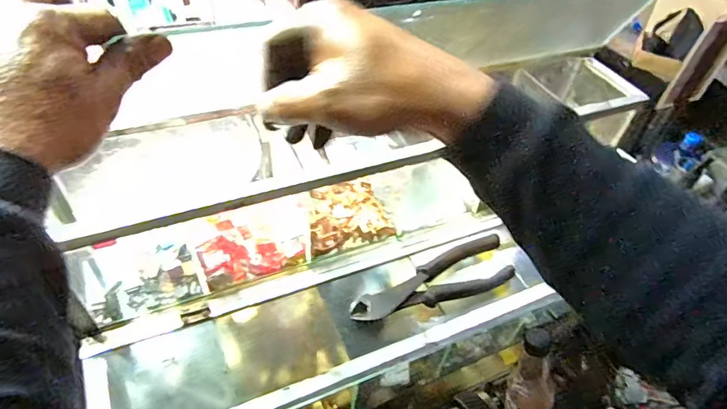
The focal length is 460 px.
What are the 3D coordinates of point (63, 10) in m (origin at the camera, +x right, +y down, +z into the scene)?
(-0.166, -0.107, 0.265)

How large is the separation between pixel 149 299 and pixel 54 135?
0.218 meters

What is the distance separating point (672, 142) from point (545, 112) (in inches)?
79.53

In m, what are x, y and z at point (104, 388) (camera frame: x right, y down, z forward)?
(-0.204, 0.146, 0.371)

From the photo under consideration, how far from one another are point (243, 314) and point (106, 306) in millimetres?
125

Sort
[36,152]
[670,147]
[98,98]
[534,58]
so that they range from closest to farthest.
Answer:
1. [36,152]
2. [98,98]
3. [534,58]
4. [670,147]

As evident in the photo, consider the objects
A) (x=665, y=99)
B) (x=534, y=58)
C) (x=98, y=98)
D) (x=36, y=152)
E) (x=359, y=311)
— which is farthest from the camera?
(x=665, y=99)

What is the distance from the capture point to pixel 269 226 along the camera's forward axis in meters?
0.491

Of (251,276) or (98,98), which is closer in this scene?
(98,98)

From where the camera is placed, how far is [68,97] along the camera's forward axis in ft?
0.836

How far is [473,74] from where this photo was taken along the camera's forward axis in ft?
0.870

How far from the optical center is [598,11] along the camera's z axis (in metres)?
0.533

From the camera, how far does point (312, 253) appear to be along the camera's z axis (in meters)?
0.463

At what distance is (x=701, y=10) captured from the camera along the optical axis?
1.905 meters

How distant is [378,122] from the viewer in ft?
0.883

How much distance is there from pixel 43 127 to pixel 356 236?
0.971ft

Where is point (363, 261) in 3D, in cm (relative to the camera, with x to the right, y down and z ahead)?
(0.1, 6.0, 48.9)

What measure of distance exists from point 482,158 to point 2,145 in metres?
0.246

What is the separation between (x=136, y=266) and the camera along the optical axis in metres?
0.444

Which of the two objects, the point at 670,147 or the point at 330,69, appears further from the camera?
the point at 670,147

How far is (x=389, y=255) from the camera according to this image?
1.621 ft

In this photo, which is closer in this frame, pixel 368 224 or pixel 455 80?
pixel 455 80

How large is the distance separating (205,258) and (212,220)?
5.4 centimetres
